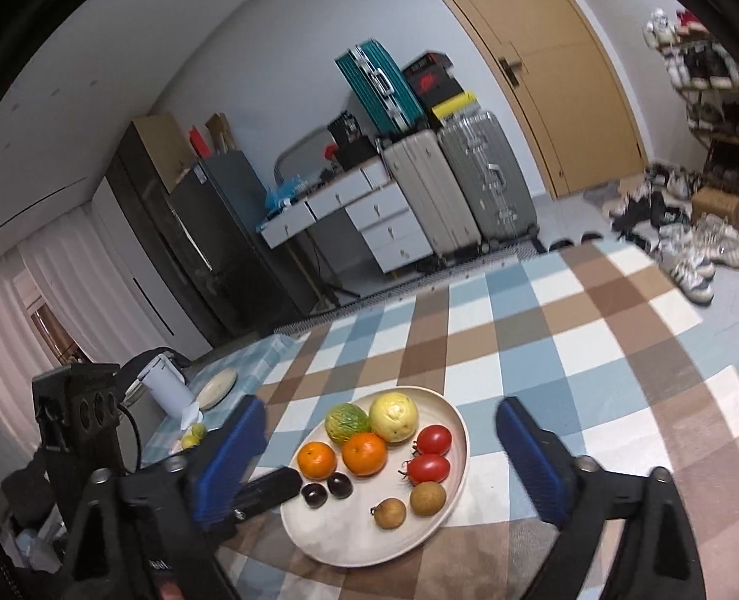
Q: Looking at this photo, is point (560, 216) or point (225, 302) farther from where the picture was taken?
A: Point (225, 302).
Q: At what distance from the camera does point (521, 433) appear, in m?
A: 0.08 meters.
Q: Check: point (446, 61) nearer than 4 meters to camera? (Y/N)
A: Y.
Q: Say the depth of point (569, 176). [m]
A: 1.99 meters.
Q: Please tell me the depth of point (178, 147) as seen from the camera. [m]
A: 2.18 meters.
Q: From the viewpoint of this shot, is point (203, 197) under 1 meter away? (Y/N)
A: N.
